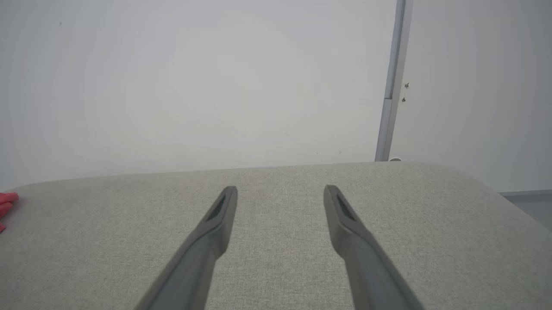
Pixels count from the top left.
Answer this for the image: the spot at 268,51 closer to the camera than the spot at 115,218?
No.
Depth to the spot at 142,271, please. I need it in centimetres. Reply in plain English.
The range from the camera to the spot at 142,271 is 23.8 cm.
how far is the spot at 268,51 from the spot at 296,255 in real life
I need it in centimetres. Reply in plain English.
Straight-line distance, the spot at 296,255 to the spot at 268,51: 44.8 cm.
